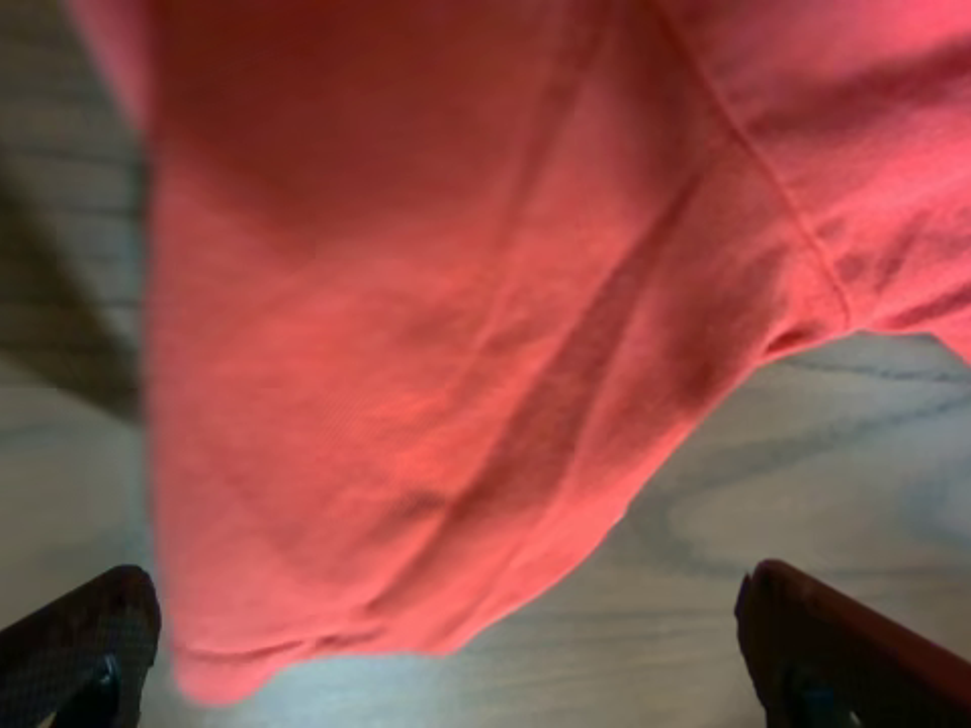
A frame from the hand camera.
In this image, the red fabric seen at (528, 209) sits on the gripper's right.
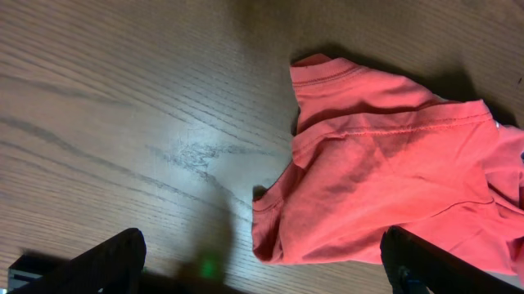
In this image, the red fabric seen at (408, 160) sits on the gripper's right.
